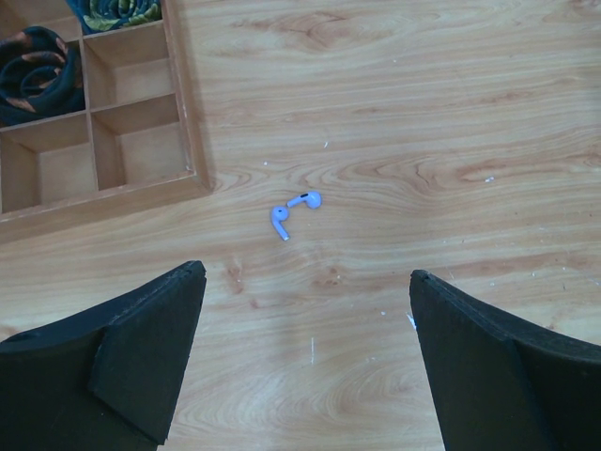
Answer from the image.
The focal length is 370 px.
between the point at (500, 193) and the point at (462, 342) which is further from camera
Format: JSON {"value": "point at (500, 193)"}
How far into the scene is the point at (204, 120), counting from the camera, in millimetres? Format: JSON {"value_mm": 385}
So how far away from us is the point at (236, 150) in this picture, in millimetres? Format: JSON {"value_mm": 375}
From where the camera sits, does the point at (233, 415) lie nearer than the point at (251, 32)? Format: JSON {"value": true}
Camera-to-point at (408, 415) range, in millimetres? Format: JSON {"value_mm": 306}
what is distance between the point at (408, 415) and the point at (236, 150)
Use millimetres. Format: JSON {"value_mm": 293}
